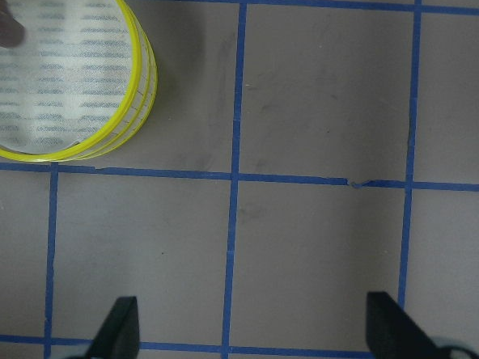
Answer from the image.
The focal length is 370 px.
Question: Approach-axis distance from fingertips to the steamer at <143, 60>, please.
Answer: Approximately 251mm.

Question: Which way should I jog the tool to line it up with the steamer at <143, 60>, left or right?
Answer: Left.

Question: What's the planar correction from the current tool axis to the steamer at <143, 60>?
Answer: Left 96mm / up 147mm.

